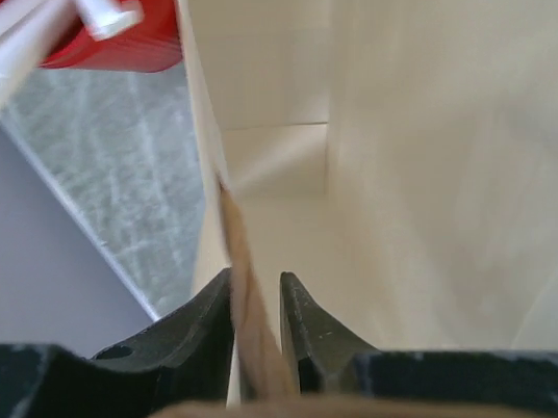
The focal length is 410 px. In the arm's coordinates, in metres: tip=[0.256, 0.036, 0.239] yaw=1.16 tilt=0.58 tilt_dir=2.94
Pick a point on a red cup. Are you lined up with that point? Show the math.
Red cup: at (149, 46)
Going straight down, the gripper lands at: (305, 172)
Offset right in the image ≈ -0.101 m
Offset up in the image ≈ 0.096 m
Image right, in the arm's axes = (cos(yaw), sin(yaw)) = (cos(1.16), sin(1.16)) = (0.399, 0.917)
Image up, in the arm's axes = (-sin(yaw), cos(yaw)) = (-0.917, 0.399)
Move = offset right × image right + offset up × image up = -0.101 × (0.399, 0.917) + 0.096 × (-0.917, 0.399) = (-0.128, -0.054) m
New position = tip + move = (0.256, 0.036) + (-0.128, -0.054) = (0.128, -0.018) m
Distance to move = √((-0.128)² + (-0.054)²) = 0.139 m
Lined up (within 0.02 m)? 0.139 ≥ 0.02, so no
